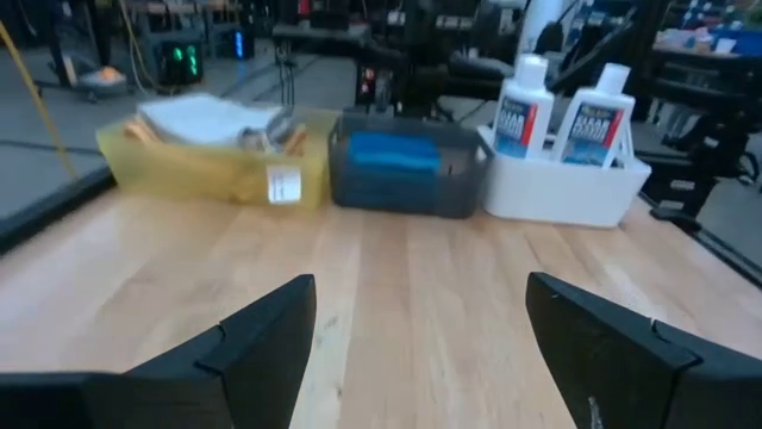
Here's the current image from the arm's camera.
- the trays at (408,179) distance from lens: 17.7 in
